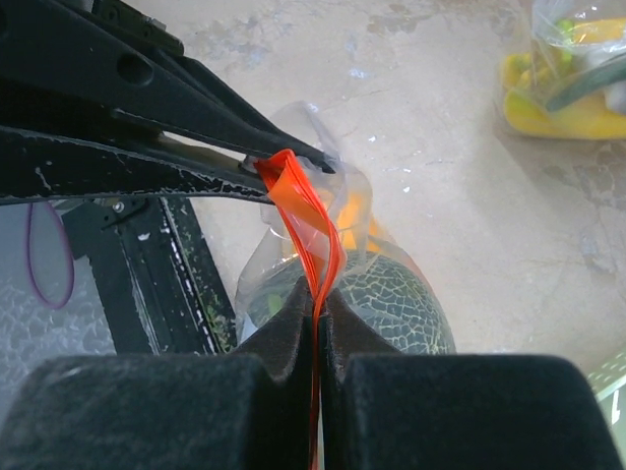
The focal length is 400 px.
Would you say the point at (x=146, y=19) or the point at (x=269, y=31) is farther from the camera?
A. the point at (x=146, y=19)
B. the point at (x=269, y=31)
B
What is the direct line distance between the point at (x=549, y=117) and the point at (x=489, y=232)?
A. 120mm
B. 263mm
C. 575mm
A
Find the depth of the point at (x=277, y=74).
A. 500mm
B. 278mm
A
Need the closer of the point at (x=549, y=117) and the point at (x=379, y=76) to the camera.
A. the point at (x=379, y=76)
B. the point at (x=549, y=117)
B
